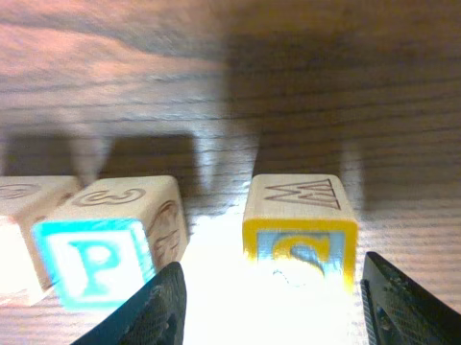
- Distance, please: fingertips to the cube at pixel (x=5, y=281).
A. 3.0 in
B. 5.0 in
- A. 3.0 in
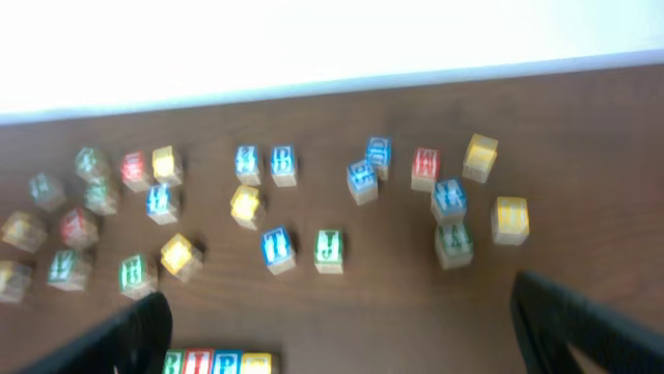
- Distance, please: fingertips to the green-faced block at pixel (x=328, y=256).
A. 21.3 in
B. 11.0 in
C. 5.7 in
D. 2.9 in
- B. 11.0 in
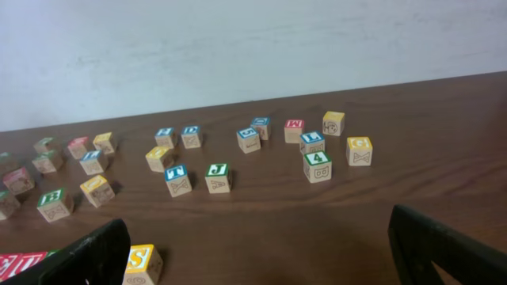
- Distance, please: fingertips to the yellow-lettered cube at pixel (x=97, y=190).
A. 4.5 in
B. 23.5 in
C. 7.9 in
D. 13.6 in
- D. 13.6 in
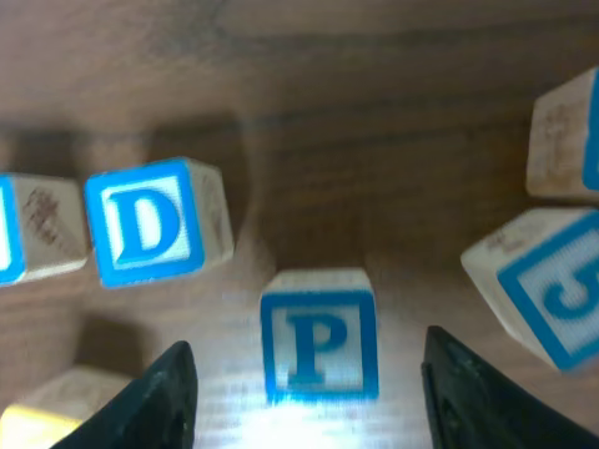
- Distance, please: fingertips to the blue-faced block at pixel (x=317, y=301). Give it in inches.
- 0.7 in
